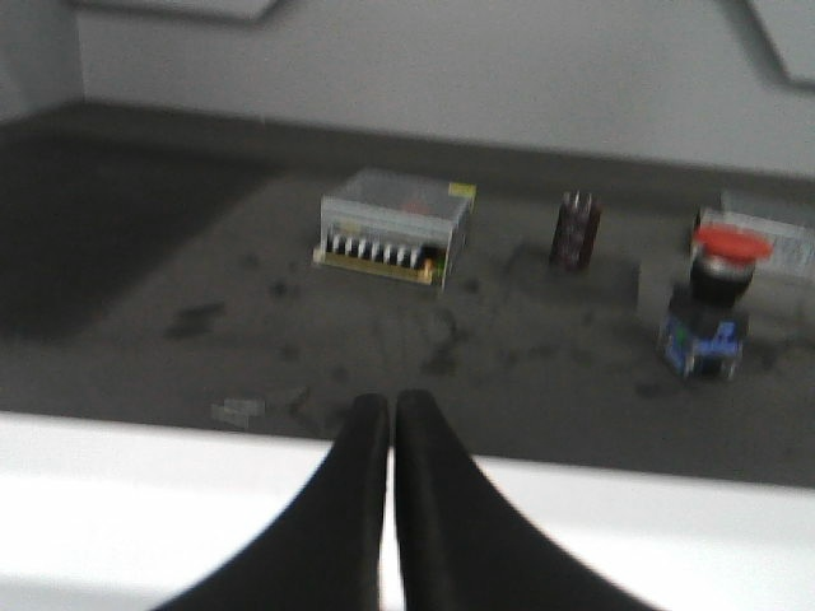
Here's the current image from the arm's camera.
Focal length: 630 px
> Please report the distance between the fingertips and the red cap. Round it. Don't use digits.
Twenty-nine centimetres
